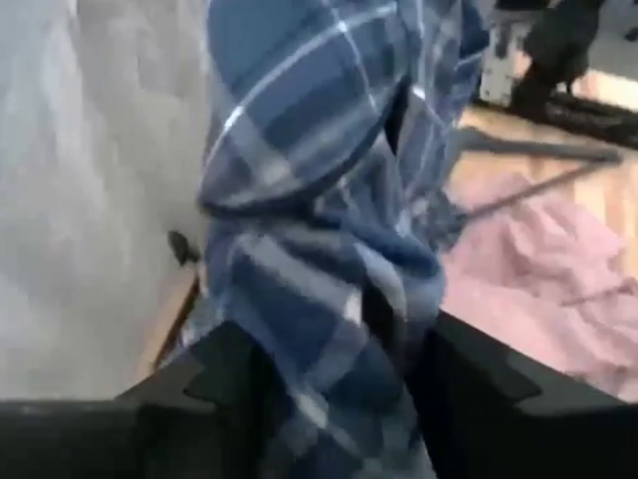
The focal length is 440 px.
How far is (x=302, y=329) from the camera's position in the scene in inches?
3.13

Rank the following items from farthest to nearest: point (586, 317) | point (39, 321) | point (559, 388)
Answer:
1. point (586, 317)
2. point (39, 321)
3. point (559, 388)

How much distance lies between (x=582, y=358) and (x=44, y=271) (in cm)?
55.0

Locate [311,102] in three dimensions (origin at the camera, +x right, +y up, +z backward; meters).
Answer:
(-0.001, 0.025, -0.081)

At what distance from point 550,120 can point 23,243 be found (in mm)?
754

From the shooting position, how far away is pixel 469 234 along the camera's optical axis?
0.600 meters

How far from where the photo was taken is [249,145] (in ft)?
0.264

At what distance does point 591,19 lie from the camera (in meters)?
0.594

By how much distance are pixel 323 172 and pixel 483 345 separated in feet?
0.138

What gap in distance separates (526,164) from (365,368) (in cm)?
69.2

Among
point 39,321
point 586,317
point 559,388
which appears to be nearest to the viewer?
point 559,388

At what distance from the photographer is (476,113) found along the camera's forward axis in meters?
0.723

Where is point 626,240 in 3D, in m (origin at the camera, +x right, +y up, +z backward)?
(0.439, -0.002, -0.635)

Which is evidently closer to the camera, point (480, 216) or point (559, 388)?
point (559, 388)

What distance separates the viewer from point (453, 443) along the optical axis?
0.076 m

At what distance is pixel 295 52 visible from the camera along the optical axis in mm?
81

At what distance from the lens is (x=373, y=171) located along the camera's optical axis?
8.7 cm

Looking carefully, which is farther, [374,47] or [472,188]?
[472,188]

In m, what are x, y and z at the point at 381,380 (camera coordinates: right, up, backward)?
(0.012, -0.026, -0.081)

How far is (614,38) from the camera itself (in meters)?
2.144

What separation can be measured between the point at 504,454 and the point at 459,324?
0.029 meters

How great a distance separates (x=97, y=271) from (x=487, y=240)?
48.0 cm

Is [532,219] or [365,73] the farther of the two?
[532,219]
